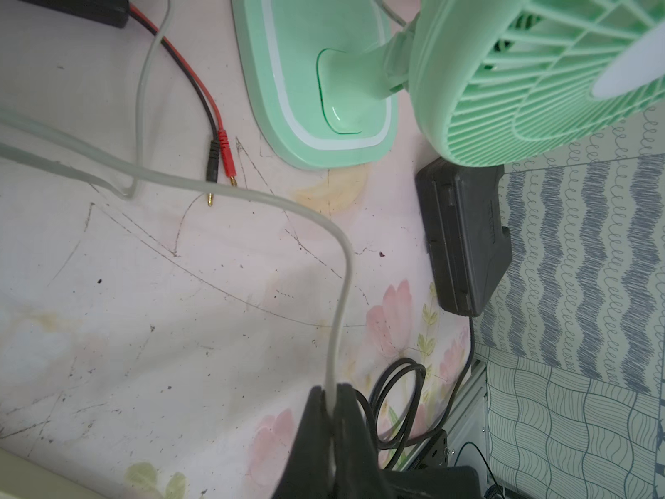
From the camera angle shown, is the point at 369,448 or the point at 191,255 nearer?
the point at 369,448

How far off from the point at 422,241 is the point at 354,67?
26.9cm

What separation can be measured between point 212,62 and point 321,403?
0.237 m

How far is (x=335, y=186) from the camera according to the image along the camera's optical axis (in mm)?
308

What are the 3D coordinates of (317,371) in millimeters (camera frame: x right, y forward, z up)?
(-17, 307, -124)

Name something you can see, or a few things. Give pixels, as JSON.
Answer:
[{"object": "white cord", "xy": [348, 273]}]

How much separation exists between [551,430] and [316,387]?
2.400 ft

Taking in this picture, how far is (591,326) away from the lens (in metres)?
0.500

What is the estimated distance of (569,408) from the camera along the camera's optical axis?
552mm

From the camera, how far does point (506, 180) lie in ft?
1.816

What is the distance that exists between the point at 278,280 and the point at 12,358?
171mm

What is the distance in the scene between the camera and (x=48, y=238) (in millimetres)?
160

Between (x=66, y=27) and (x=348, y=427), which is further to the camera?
(x=66, y=27)

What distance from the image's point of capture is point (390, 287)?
1.278 ft

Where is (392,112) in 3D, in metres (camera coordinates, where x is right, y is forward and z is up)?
(0.072, 0.334, 0.154)

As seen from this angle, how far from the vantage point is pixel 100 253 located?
177 mm

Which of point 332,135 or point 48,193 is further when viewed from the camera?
point 332,135

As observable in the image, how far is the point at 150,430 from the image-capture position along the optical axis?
0.202 metres
